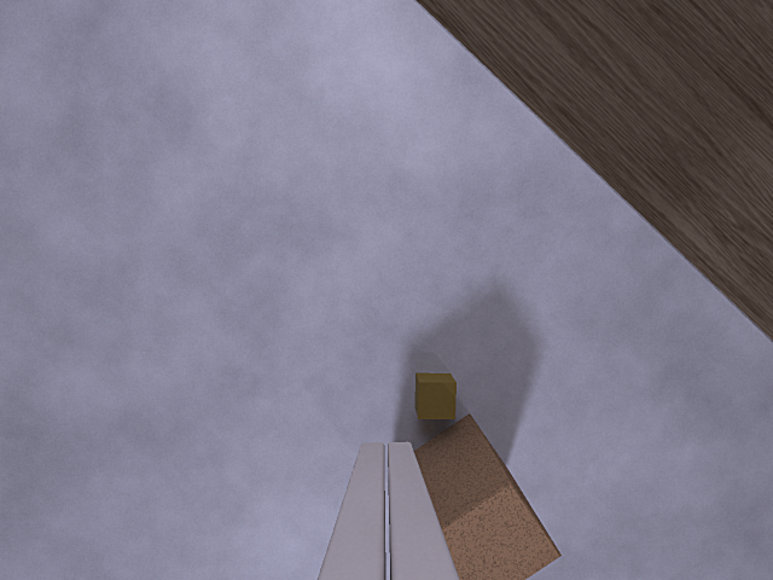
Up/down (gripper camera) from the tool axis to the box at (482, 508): down
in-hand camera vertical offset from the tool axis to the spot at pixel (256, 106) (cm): up 14.0
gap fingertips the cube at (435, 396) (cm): 14.7
